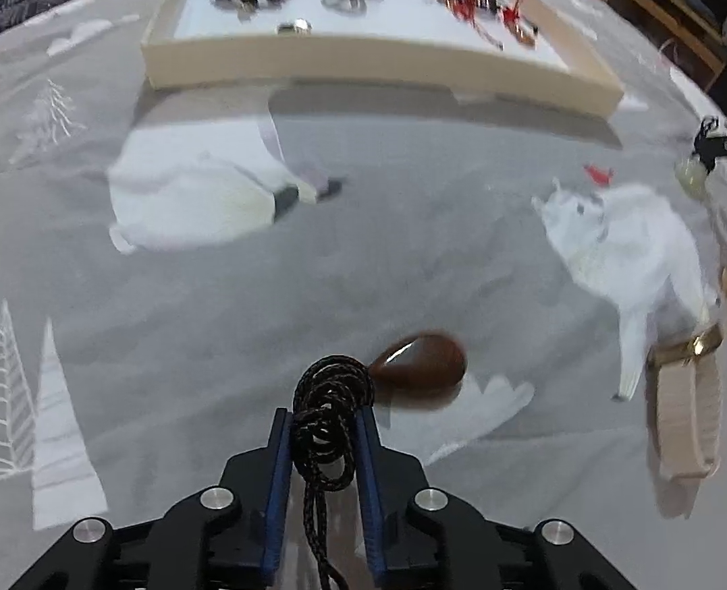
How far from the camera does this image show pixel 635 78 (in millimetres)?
336

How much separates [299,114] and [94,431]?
181mm

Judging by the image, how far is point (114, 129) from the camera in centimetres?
18.7

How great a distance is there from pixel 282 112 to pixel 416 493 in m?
0.196

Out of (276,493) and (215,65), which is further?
(215,65)

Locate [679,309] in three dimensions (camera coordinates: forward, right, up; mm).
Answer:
(198, 191, -5)

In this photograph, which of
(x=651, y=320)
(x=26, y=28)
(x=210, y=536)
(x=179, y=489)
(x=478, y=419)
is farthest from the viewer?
(x=26, y=28)

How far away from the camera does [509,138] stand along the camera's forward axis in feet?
0.749

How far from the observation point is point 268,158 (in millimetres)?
189

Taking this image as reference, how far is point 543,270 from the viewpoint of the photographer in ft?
0.614

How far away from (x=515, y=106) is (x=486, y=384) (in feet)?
0.633

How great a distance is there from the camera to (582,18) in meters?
0.389

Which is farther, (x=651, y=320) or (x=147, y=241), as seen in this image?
(x=651, y=320)

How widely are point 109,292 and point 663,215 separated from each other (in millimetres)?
330

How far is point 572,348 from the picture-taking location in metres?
0.171

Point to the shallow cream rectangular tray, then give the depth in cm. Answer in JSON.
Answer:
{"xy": [377, 66], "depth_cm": 21.9}

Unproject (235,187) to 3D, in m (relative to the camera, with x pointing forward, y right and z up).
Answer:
(0.179, -0.057, 0.050)

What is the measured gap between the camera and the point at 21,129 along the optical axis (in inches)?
7.08
